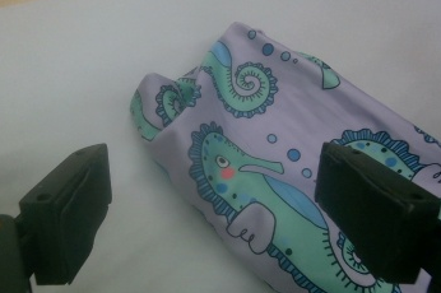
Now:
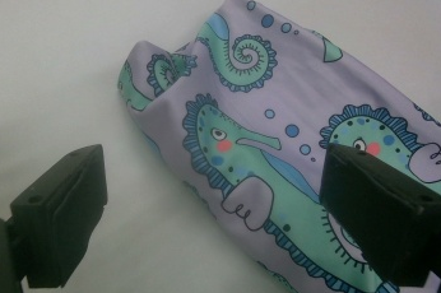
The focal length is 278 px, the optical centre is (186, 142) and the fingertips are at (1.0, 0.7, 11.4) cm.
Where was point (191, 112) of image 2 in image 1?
[196, 142]
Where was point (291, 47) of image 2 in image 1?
[290, 75]
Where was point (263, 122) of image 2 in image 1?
[266, 147]
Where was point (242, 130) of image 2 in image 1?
[246, 157]
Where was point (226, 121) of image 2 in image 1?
[230, 148]
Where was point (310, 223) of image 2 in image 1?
[311, 247]
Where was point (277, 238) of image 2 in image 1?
[280, 262]
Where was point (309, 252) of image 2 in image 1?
[310, 275]
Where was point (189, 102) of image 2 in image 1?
[195, 132]
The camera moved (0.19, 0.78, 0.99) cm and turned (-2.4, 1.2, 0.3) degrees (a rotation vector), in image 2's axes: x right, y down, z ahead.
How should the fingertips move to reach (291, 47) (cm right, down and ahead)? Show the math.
Same point in image 1: (290, 75)
Lens distortion: small
With the camera's turn undone = (290, 75) rotated by (2.4, -1.2, -0.3) degrees = (284, 63)
Shift in y = 63 - 47 = 16 px
Pixels from centre = 63 - 142 = -79 px
Depth = (focal length * move down - pixels from centre * move ahead) / shift = (278 * 0.78 - (-79) * 0.99) / 16 = (216.84 - (-78.21)) / 16 = 295.05 / 16 = 18.4 cm
Right of the camera = (x - centre x) * depth / focal length = (291 - 186) * 18.4 / 278 = 6.9 cm
Down from the camera = (y - centre y) * depth / focal length = (47 - 142) * 18.4 / 278 = -6.3 cm
From the fingertips = (right, down, depth) - fingertips = (6.9, -6.3, 18.4) - (1.0, 0.7, 11.4) = (5.9, -7.0, 7.0) cm
If I closed now, would that point be between the fingertips? no
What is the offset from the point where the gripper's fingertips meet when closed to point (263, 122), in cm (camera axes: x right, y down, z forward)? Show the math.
Same point in image 1: (266, 147)
Lens distortion: small
With the camera's turn undone = (266, 147) rotated by (2.4, -1.2, -0.3) degrees = (260, 135)
Shift in y = 135 - 122 = 13 px
Pixels from centre = 135 - 142 = -7 px
Depth = (focal length * move down - pixels from centre * move ahead) / shift = (278 * 0.78 - (-7) * 0.99) / 13 = (216.84 - (-6.93)) / 13 = 223.77 / 13 = 17.2 cm
Right of the camera = (x - centre x) * depth / focal length = (263 - 186) * 17.2 / 278 = 4.8 cm
Down from the camera = (y - centre y) * depth / focal length = (122 - 142) * 17.2 / 278 = -1.2 cm
From the fingertips = (right, down, depth) - fingertips = (4.8, -1.2, 17.2) - (1.0, 0.7, 11.4) = (3.8, -1.9, 5.8) cm
If I closed now, would that point be between the fingertips? no
